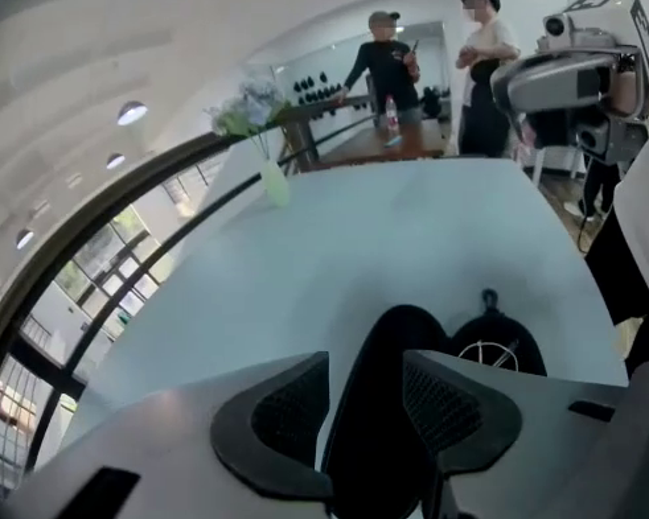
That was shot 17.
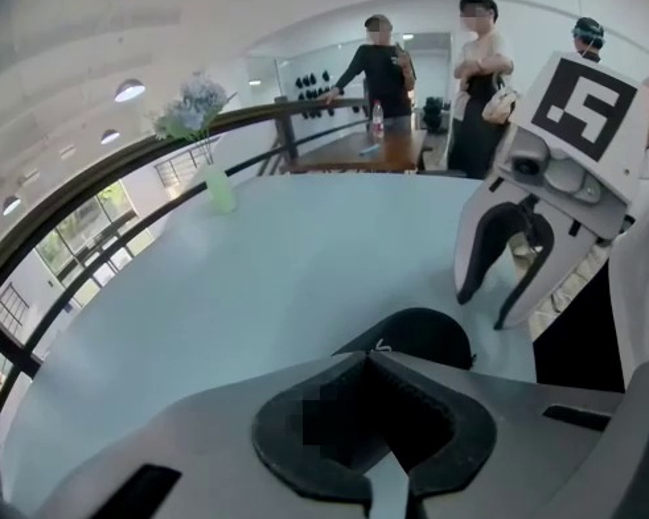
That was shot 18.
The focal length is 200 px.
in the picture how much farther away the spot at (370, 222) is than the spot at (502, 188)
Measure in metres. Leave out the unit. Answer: 0.206
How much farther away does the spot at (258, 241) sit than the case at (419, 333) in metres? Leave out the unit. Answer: 0.224
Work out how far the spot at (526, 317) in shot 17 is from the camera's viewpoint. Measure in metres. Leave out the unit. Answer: 0.132
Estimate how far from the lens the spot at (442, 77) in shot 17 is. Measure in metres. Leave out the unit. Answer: 2.802
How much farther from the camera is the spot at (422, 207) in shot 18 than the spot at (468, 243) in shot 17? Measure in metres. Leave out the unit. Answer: 0.092
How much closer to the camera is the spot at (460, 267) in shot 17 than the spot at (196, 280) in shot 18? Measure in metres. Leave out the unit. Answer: 0.102
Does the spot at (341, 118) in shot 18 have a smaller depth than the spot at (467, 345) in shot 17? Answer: No.
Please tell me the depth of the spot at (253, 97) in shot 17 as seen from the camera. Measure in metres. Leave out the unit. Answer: 0.314
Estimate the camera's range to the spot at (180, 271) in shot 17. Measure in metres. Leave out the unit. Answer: 0.447
